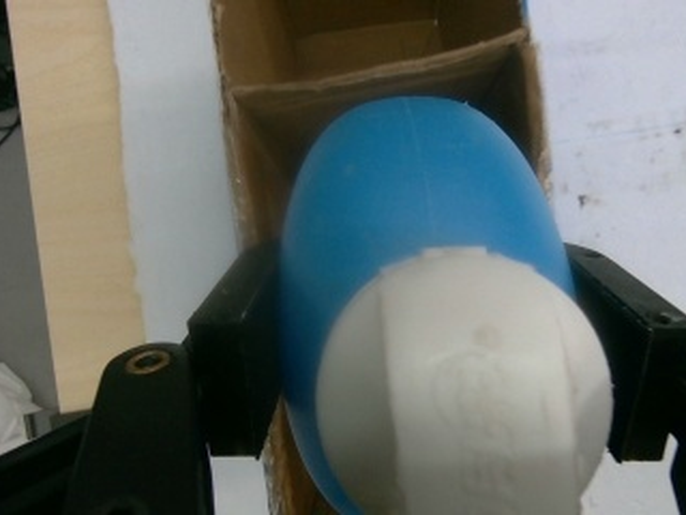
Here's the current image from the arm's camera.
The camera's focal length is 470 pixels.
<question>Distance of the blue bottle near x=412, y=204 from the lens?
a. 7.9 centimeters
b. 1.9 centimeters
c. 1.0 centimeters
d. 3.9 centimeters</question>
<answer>a</answer>
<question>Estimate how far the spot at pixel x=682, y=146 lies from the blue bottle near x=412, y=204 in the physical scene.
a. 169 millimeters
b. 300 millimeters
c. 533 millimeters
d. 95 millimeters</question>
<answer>b</answer>
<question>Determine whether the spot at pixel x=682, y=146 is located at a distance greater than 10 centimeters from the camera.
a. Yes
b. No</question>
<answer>a</answer>
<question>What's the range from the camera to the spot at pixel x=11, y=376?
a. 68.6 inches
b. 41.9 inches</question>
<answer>b</answer>
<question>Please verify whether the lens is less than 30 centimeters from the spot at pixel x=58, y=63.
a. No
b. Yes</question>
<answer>a</answer>
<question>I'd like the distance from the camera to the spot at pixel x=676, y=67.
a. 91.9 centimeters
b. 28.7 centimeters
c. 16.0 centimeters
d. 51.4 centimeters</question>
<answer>b</answer>
